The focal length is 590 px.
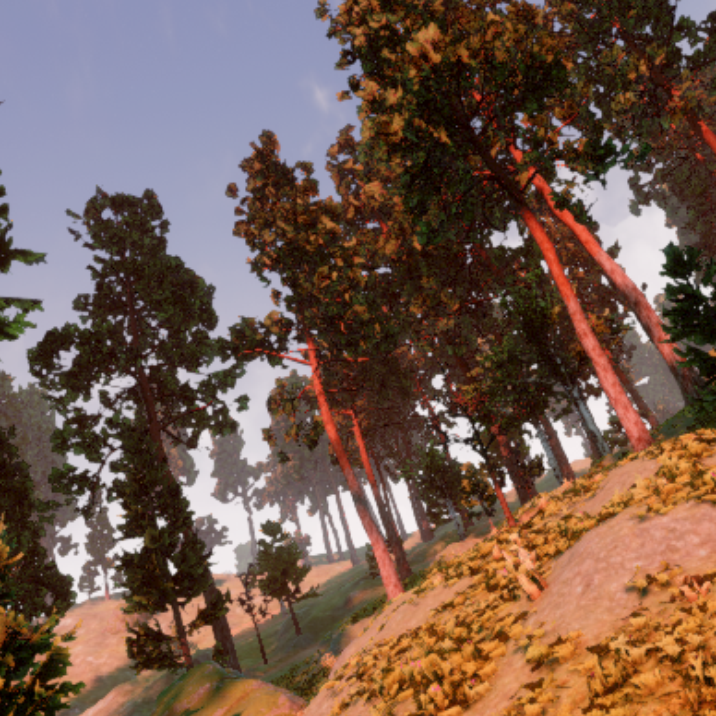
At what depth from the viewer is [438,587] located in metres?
15.5

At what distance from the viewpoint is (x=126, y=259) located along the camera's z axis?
44786 mm

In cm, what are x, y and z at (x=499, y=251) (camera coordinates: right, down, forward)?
(1032, -760, 4146)

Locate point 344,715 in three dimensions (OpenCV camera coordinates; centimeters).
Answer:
(-20, 718, 1192)

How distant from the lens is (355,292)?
35.7 m

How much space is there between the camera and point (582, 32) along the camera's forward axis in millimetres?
46077

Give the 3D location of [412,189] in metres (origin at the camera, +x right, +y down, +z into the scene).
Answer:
(2.21, -6.43, 22.41)

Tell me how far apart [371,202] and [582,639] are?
149ft

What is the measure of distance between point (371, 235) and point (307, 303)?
33.6 feet

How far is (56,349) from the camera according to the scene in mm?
36481

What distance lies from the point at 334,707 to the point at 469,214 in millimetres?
18253

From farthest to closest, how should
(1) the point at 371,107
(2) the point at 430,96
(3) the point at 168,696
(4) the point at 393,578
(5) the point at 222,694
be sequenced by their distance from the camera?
(4) the point at 393,578 > (1) the point at 371,107 > (2) the point at 430,96 > (3) the point at 168,696 > (5) the point at 222,694

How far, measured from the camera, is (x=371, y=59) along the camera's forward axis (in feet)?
84.0

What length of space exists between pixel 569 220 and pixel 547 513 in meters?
20.0

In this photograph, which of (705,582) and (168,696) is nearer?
(705,582)

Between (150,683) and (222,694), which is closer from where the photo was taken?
(222,694)

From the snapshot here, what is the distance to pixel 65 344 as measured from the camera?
3715 centimetres

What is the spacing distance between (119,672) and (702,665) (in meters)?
71.8

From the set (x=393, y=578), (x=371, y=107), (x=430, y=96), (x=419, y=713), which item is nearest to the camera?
(x=419, y=713)

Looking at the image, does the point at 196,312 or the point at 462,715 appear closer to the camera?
the point at 462,715

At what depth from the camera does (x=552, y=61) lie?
2123 cm

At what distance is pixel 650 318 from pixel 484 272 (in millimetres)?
23642

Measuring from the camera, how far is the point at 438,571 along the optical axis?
19157 millimetres
